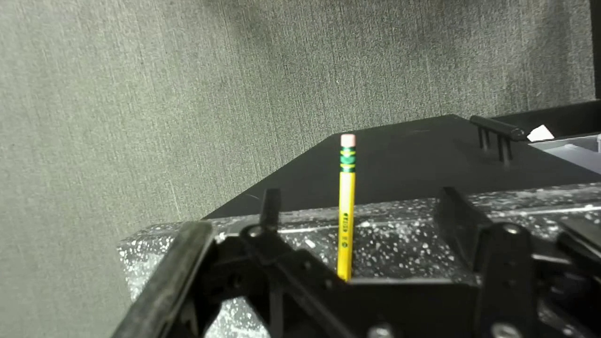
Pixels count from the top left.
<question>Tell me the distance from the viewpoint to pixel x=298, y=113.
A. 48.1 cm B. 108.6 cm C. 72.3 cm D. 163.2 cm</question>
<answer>B. 108.6 cm</answer>
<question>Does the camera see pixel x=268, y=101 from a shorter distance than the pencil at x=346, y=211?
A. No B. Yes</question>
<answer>A. No</answer>
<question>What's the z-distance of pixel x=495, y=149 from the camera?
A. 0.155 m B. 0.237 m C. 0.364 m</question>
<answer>C. 0.364 m</answer>
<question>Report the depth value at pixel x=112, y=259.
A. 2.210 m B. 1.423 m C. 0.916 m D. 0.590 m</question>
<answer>B. 1.423 m</answer>
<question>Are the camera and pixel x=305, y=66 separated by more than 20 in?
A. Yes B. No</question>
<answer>A. Yes</answer>
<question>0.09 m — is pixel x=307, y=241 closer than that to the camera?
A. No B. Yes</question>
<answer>A. No</answer>
